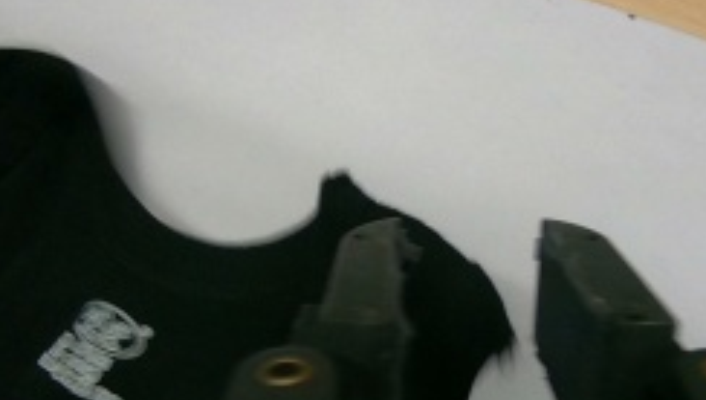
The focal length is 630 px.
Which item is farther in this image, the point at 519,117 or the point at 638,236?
the point at 519,117

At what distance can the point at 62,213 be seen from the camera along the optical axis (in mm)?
204

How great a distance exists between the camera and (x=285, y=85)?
0.234 meters

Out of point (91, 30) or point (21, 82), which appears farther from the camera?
point (91, 30)

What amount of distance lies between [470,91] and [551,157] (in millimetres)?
39

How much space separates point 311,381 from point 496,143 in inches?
6.39

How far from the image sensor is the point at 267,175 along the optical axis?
0.700 feet

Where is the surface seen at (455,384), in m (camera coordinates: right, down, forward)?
(0.029, 0.051, 0.170)

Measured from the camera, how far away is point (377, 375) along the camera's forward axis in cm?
7.3

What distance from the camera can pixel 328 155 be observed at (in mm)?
216

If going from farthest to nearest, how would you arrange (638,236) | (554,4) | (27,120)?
(554,4), (27,120), (638,236)

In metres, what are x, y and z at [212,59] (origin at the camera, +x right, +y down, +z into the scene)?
(-0.051, -0.052, 0.243)

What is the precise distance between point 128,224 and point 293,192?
51 millimetres

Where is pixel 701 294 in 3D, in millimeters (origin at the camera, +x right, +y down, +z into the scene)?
(107, 29, 182)

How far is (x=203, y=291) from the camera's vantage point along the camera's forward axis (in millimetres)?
187

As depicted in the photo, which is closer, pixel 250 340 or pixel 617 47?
pixel 250 340

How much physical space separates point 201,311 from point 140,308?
17mm

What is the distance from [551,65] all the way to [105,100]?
0.162m

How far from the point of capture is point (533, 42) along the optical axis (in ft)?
0.788

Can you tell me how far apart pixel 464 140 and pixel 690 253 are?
0.270 feet

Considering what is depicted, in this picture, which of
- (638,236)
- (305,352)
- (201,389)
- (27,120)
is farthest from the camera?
(27,120)

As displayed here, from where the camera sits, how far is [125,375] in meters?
0.173

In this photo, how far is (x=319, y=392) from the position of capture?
0.065 metres
